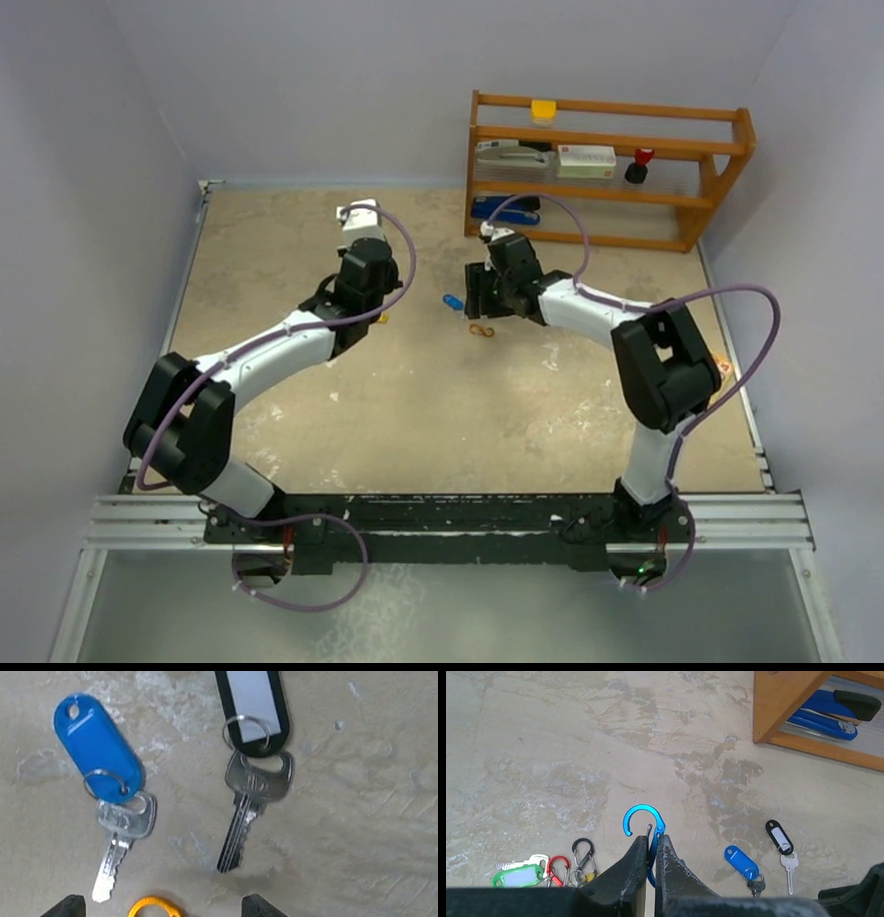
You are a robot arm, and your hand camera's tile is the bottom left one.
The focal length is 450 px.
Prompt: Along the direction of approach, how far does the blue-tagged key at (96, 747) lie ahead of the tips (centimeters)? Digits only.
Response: 6.5

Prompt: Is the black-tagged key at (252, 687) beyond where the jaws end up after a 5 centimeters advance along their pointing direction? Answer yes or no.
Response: Yes.

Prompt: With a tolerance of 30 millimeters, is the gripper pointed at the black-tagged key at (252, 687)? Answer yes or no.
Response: No.

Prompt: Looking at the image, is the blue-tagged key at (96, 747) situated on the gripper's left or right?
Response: left

